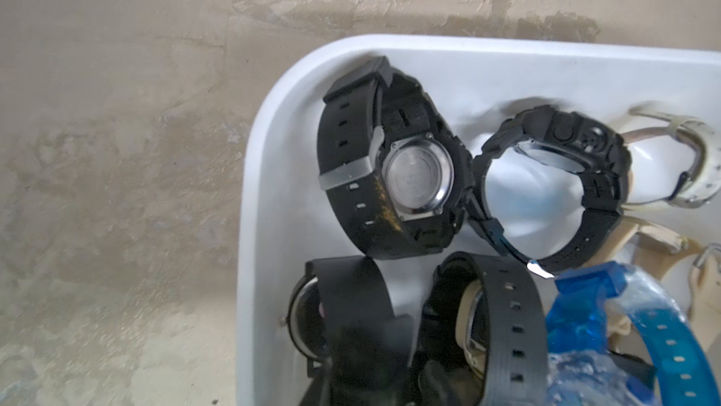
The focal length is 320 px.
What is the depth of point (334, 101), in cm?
11.1
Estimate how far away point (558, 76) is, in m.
0.139
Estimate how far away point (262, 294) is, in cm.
10.9
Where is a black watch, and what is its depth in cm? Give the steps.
Location: (549, 133)
Edges: (482, 151), (617, 224)
Apparent size = √((617 - 482)² + (224 - 151)²) = 153 px
True size ≈ 7.5 cm
Distance = focal length × true size / apparent size = 320 × 7.5 / 153 = 15.7 cm
